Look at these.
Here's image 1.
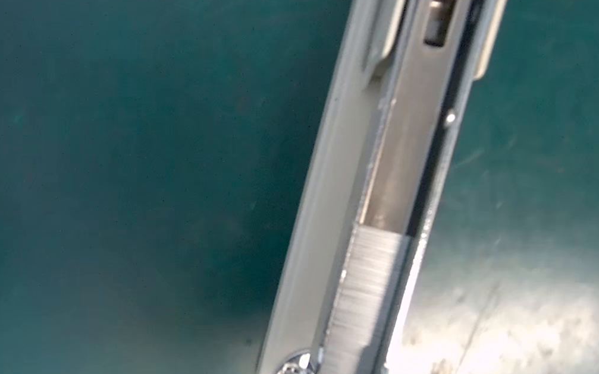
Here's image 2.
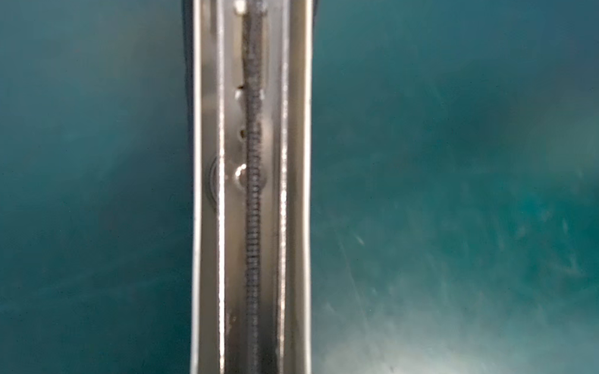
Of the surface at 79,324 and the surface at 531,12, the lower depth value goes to the surface at 79,324.
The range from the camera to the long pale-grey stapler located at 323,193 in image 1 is 116 mm.
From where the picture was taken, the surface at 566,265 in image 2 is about 126 mm away.
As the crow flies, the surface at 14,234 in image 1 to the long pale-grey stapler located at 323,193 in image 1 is 103 mm.
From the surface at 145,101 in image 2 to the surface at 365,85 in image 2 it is 60 mm.
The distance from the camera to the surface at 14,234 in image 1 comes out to 122 mm.
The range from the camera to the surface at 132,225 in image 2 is 98 mm.
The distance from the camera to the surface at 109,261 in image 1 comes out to 123 mm.
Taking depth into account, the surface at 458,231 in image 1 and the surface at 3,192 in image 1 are 143 mm apart.
